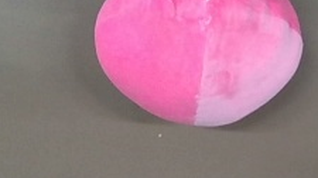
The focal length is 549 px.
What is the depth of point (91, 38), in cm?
57.5
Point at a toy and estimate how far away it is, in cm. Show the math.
Location: (201, 40)
Opposite edges: (95, 26), (300, 26)
Size in the image = 300 - 95 = 205 px
True size ≈ 17.8 cm
Depth = focal length · true size / size in the image = 549 · 17.8 / 205 = 47.7 cm
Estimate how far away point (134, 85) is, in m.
0.476
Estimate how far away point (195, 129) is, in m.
0.586
